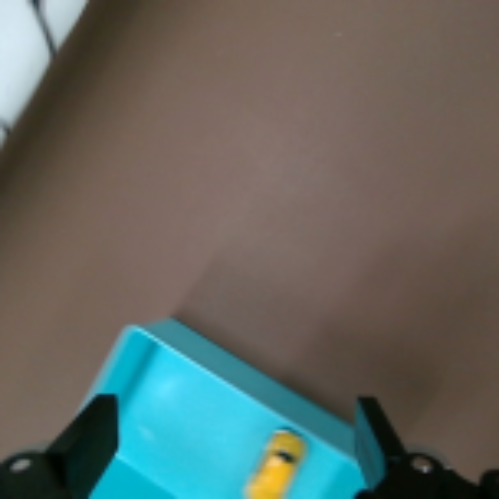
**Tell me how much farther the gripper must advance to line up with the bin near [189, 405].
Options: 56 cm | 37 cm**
37 cm

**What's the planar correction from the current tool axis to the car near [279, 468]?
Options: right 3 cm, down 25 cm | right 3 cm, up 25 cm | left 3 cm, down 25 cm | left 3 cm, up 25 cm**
right 3 cm, down 25 cm

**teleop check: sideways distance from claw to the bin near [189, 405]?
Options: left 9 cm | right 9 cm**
left 9 cm

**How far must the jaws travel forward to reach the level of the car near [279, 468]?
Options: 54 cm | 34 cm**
34 cm

